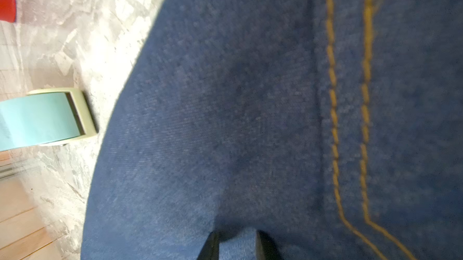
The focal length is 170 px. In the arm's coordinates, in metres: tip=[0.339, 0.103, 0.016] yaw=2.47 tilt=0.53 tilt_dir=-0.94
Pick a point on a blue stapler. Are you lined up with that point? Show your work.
Blue stapler: pixel (40, 120)
Where the gripper would land: (241, 241)
Offset right in the picture ≈ -0.156 m
Offset up in the picture ≈ 0.051 m
Picture right, in the arm's axes = (cos(yaw), sin(yaw)) = (cos(2.47), sin(2.47)) = (-0.783, 0.622)
Picture up, in the arm's axes = (-sin(yaw), cos(yaw)) = (-0.622, -0.783)
Move = offset right × picture right + offset up × picture up = -0.156 × (-0.783, 0.622) + 0.051 × (-0.622, -0.783) = (0.090, -0.137) m
New position = tip + move = (0.339, 0.103) + (0.090, -0.137) = (0.429, -0.034) m
Length of the move = √(0.090² + (-0.137)²) = 0.164 m
Lined up (within 0.02 m)? 0.164 ≥ 0.02, so no
